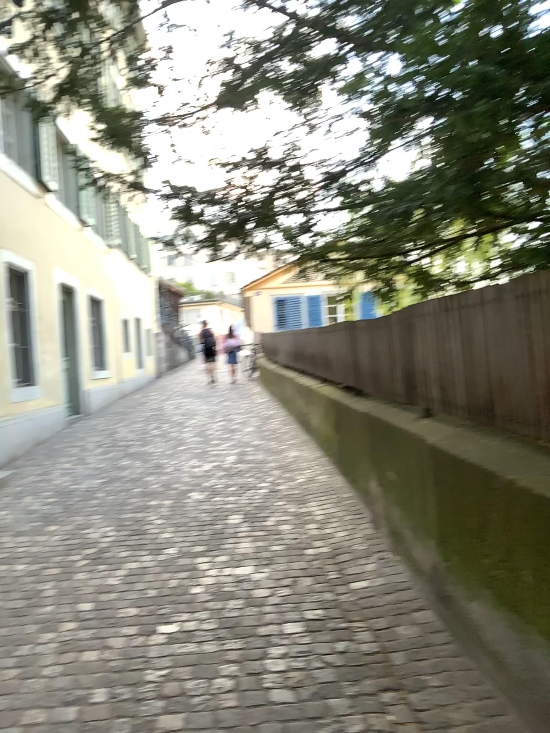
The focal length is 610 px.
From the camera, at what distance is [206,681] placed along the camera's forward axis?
2467 mm

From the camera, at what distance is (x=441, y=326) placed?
10.0 ft

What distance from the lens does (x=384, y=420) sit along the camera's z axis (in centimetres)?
381

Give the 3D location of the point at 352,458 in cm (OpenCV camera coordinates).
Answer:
(62, 76, 498)

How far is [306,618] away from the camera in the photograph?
2965 mm

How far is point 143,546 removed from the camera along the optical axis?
13.0 ft

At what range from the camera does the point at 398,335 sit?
152 inches

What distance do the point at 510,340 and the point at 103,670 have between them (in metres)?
2.14

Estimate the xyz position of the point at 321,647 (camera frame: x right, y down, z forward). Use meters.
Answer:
(0.20, 1.25, 2.70)

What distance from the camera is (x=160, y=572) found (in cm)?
354

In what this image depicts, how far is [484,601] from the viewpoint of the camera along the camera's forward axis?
2.40 m

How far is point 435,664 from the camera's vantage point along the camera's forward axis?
253 centimetres

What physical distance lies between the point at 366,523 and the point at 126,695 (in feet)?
7.24

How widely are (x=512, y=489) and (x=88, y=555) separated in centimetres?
271

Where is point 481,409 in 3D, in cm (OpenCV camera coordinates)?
(90, 20, 269)

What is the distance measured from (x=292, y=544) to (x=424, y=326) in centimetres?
166

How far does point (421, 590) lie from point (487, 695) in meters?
0.85

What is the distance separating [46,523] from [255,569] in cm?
179
